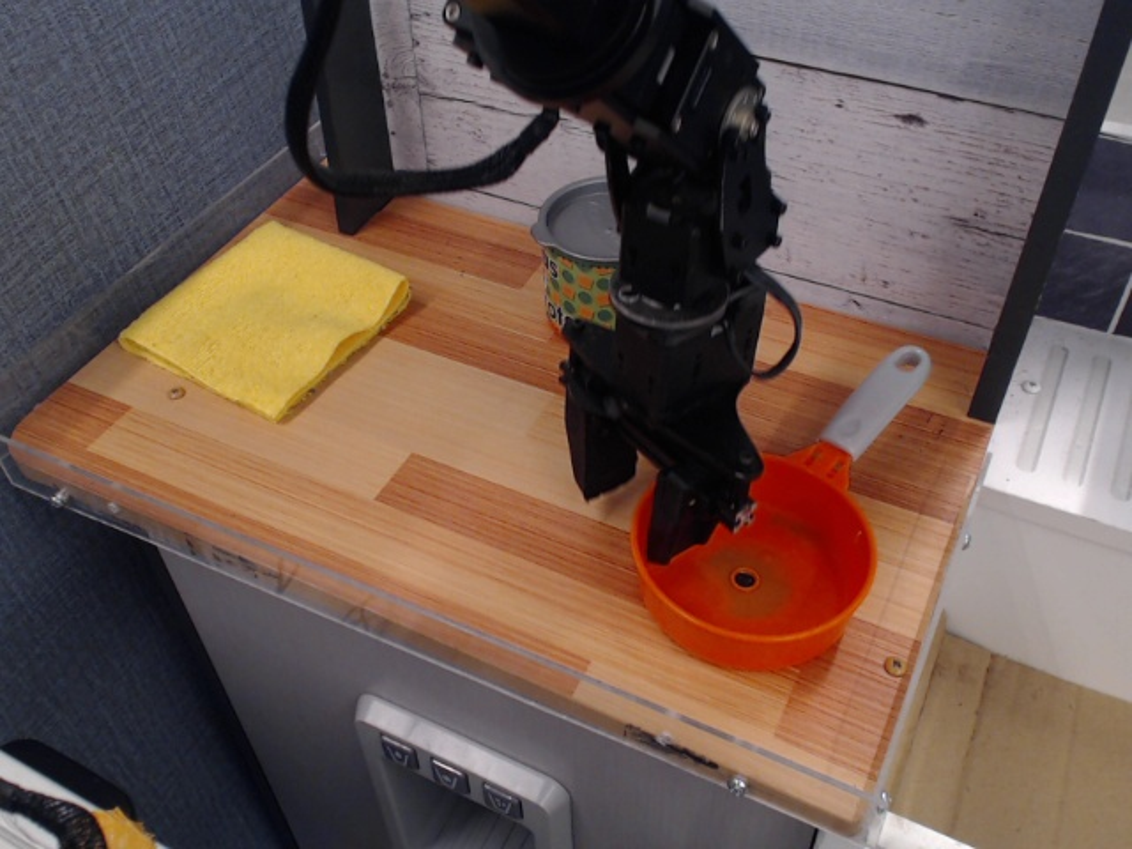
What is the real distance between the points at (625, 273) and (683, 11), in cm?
9.8
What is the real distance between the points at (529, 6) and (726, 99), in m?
0.10
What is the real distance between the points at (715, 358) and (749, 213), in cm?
5.9
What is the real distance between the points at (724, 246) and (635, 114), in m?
0.07
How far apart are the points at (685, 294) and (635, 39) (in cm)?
11.4
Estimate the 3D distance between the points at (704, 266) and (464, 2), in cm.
13.5
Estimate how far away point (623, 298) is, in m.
0.35
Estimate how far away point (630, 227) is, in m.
0.34
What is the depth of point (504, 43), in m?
0.25
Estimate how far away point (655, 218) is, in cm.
33.2
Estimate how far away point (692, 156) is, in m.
0.30
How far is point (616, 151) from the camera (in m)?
0.33
